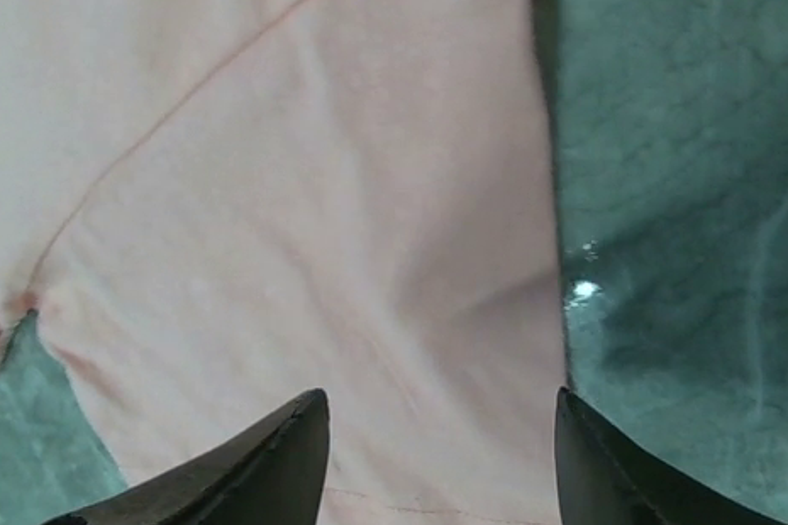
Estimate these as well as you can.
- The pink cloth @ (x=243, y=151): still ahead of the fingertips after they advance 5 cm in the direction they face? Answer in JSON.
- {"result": true}
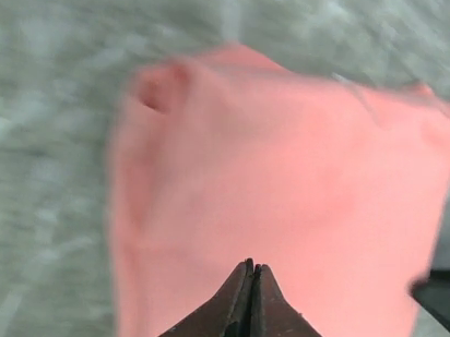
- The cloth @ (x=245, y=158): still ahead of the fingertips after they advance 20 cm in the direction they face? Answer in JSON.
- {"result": false}
